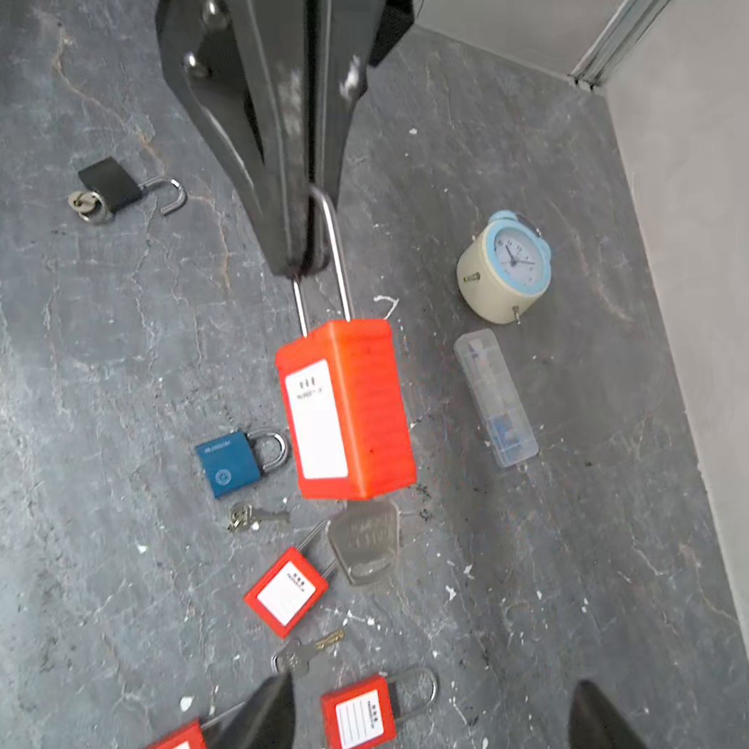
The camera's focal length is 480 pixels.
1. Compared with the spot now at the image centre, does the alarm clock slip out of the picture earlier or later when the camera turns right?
later
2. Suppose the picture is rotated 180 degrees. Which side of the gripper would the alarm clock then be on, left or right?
left
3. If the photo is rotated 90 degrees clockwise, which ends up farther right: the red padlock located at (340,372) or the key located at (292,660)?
the red padlock
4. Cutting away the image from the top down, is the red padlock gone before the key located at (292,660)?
yes
